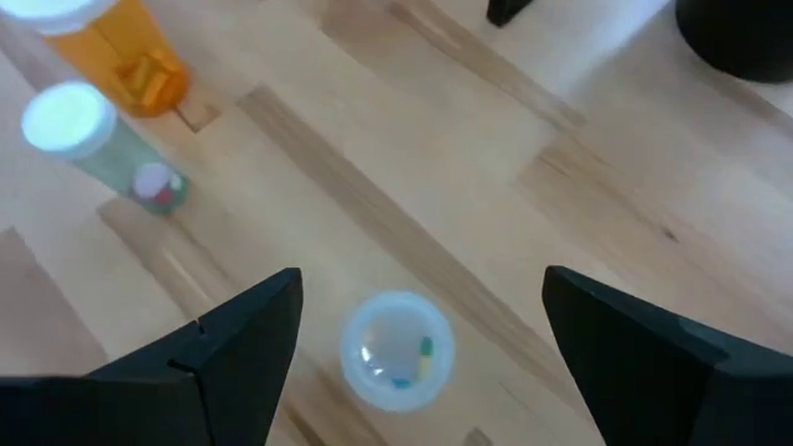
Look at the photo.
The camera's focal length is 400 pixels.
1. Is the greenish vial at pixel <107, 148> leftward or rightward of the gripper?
left
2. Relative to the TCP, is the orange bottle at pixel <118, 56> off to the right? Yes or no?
no
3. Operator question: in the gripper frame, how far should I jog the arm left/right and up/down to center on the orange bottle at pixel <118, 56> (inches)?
left 5.1 in and up 2.4 in
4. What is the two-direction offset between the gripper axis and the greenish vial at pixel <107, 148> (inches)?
left 4.4 in and up 1.2 in
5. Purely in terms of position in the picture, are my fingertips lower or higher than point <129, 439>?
higher
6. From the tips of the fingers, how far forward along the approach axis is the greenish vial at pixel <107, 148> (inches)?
about 1.8 in
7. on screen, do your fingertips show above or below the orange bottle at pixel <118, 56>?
below
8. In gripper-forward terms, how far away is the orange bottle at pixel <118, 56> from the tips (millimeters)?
about 88 mm
